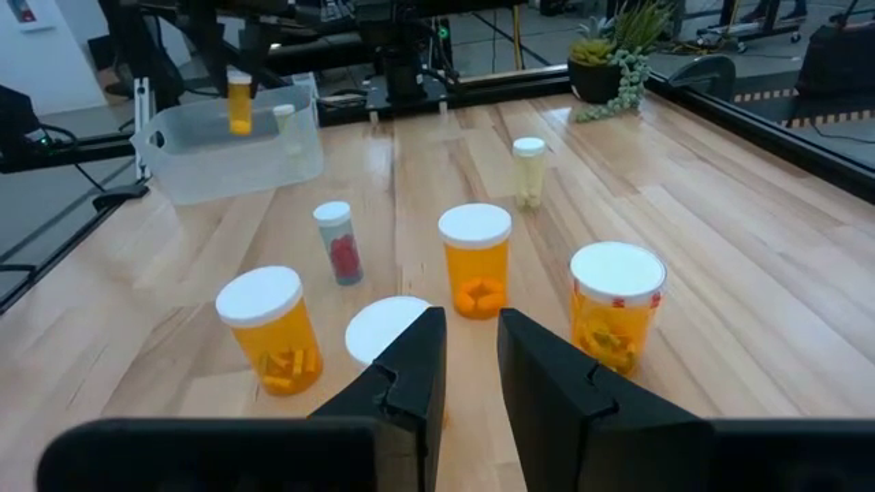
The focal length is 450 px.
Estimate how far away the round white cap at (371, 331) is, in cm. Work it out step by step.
True span ≈ 3.9 cm
Endpoints: (350, 352), (407, 296)
Span in pixels = √((407 − 350)² + (352 − 296)²) = 80 px
Depth = focal length × true span / span in pixels = 450 × 3.9 / 80 = 21.9 cm
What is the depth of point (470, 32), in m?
4.35
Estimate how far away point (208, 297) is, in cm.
35.2
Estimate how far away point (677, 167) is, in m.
0.46
